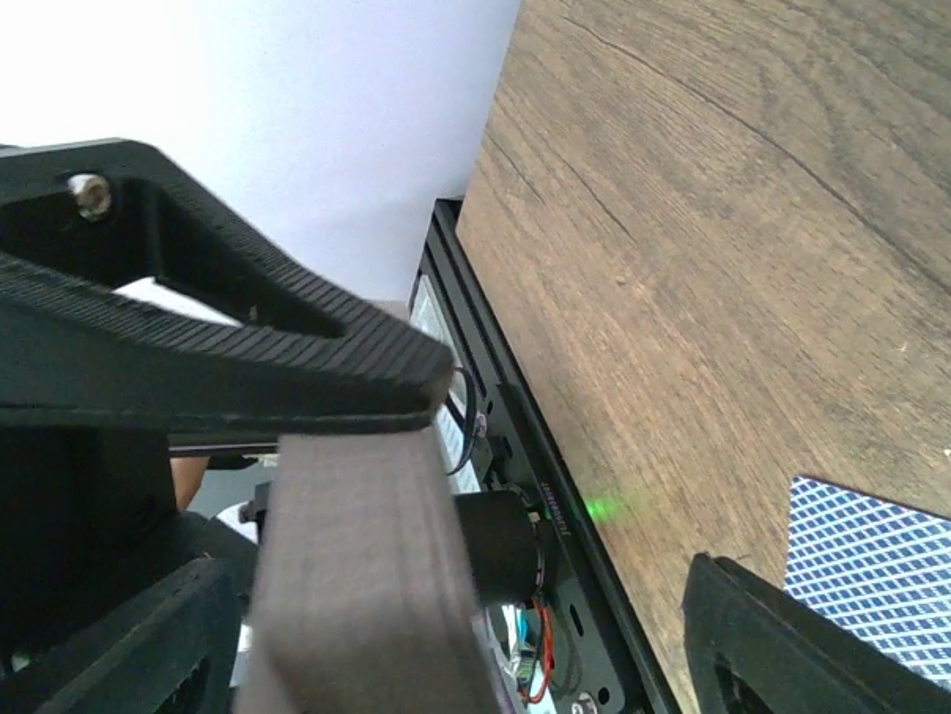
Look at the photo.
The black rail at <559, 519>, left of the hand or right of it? Easy: right.
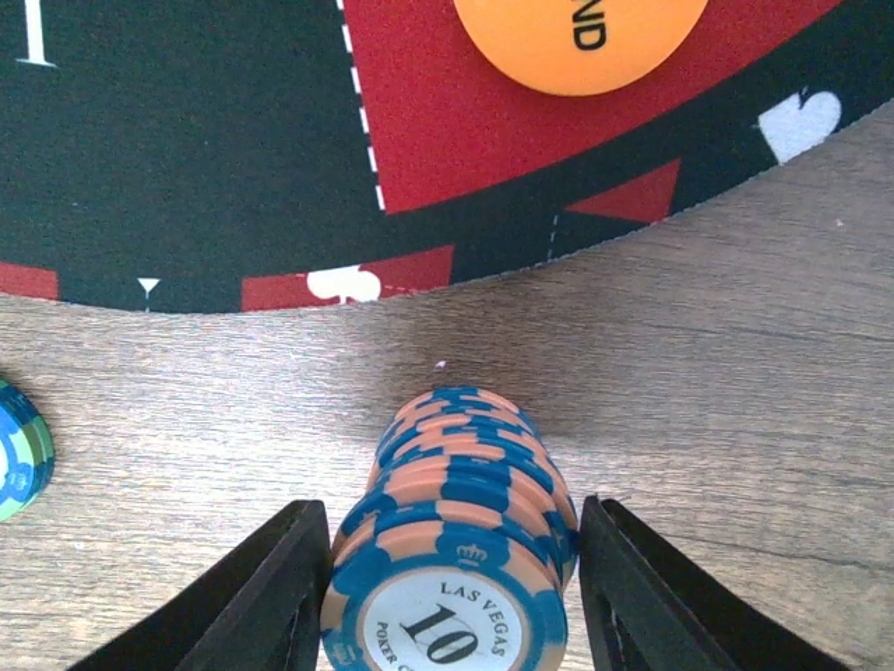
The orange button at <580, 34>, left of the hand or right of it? Easy: right.
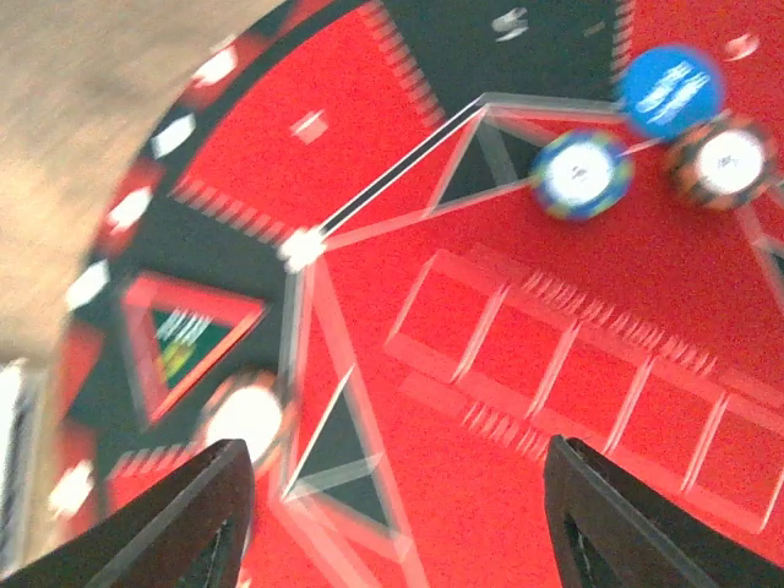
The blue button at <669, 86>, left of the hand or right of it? Easy: right.
